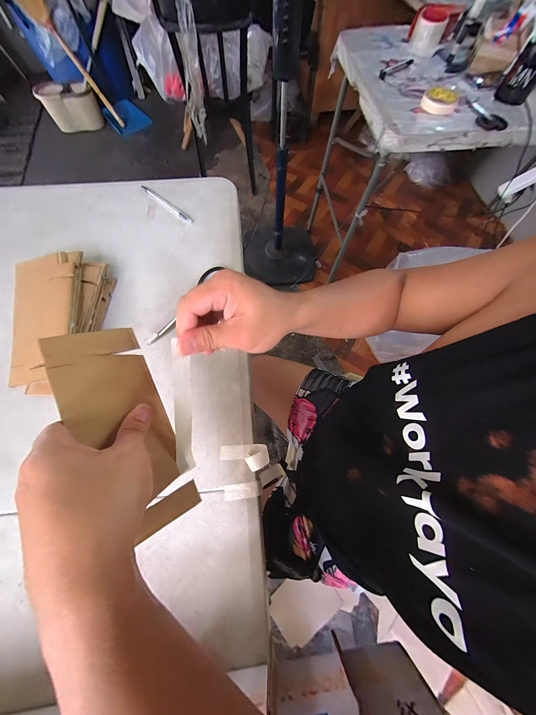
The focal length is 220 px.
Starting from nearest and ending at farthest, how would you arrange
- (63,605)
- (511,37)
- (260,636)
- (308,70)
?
(63,605) → (260,636) → (511,37) → (308,70)

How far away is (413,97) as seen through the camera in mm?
644

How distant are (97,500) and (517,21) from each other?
139.0 centimetres

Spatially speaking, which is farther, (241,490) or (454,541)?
(241,490)

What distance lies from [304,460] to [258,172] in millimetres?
2015

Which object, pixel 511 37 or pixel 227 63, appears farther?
pixel 227 63

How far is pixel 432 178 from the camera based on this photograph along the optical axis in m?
1.65

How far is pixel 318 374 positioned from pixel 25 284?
1.858ft

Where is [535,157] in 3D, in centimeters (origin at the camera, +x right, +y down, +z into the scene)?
(127.4, -95.2, 107.0)

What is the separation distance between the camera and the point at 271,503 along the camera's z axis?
501mm

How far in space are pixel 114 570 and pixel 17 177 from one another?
2.71 metres

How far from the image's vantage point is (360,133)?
5.875 ft

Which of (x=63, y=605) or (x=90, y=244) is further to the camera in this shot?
(x=90, y=244)

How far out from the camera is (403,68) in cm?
68.5

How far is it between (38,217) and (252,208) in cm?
140.7

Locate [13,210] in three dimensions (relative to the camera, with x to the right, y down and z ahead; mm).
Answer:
(-504, -291, 446)

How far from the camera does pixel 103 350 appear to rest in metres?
0.22

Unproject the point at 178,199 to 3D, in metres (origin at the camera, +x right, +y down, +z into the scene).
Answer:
(-0.185, -0.327, 0.467)

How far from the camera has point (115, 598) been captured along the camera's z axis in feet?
0.37

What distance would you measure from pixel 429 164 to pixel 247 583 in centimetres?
237.8

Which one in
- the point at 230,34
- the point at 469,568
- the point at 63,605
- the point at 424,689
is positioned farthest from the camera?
the point at 230,34

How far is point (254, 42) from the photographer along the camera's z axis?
111.7 centimetres

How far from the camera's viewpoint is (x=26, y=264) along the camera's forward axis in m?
0.36
